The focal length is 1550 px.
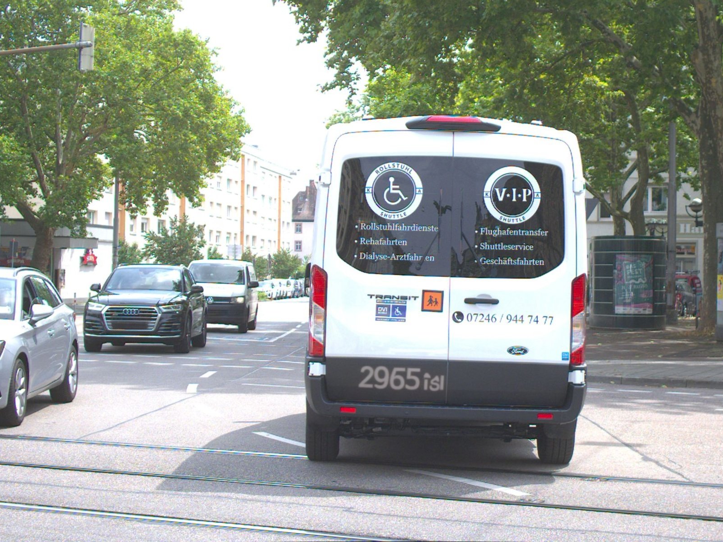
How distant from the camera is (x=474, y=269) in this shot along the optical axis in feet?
33.5

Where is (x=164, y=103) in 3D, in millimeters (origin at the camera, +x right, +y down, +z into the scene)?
(-8703, -7358, 68382)

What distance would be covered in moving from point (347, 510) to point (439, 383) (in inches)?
53.6

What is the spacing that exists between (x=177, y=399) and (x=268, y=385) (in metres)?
2.87

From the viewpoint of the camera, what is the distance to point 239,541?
8345 millimetres

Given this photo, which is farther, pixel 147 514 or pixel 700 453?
pixel 700 453

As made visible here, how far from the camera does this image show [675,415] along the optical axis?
1700 cm

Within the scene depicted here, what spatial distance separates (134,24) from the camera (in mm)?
71732

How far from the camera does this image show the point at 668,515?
371 inches

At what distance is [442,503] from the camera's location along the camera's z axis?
387 inches

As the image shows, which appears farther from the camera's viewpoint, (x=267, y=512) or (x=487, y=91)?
(x=487, y=91)

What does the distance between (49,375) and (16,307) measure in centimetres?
123

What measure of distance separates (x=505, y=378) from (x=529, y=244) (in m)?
0.96

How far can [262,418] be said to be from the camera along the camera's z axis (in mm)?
15324

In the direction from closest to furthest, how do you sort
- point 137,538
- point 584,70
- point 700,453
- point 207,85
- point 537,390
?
point 137,538 → point 537,390 → point 700,453 → point 584,70 → point 207,85

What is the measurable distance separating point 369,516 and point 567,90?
39.8 m

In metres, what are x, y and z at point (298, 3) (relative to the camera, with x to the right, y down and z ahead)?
(-1.21, -5.06, 29.50)

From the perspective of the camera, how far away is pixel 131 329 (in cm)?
2778

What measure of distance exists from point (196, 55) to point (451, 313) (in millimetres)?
59113

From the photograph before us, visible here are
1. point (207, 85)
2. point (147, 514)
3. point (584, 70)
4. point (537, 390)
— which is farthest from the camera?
point (207, 85)

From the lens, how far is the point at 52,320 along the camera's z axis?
15.0 meters

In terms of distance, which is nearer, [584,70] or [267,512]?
[267,512]

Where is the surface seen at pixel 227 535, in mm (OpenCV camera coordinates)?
(-736, 1441, 8517)
